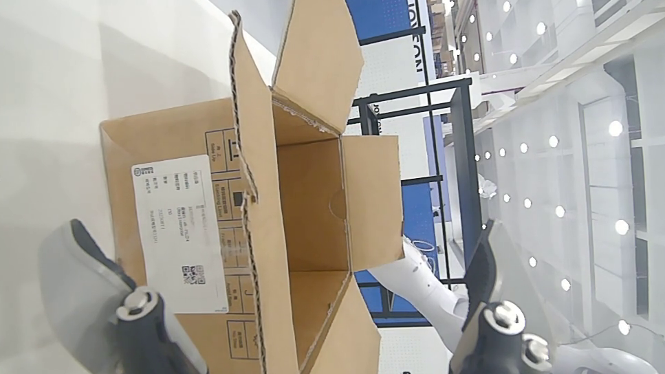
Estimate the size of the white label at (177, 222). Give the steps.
Physical size ~ 12.7 cm
Edge pixels: (169, 160), (189, 313)
Size in pixels = sqrt((189 - 169)**2 + (313 - 160)**2) = 154 px
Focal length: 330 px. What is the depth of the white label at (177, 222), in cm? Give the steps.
Depth = focal length * physical size / size in pixels = 330 * 12.7 / 154 = 27.2 cm
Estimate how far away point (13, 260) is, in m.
0.211
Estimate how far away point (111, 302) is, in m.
0.081
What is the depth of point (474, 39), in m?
5.095
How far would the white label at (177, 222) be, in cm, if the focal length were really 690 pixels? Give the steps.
Depth = focal length * physical size / size in pixels = 690 * 12.7 / 154 = 56.9 cm
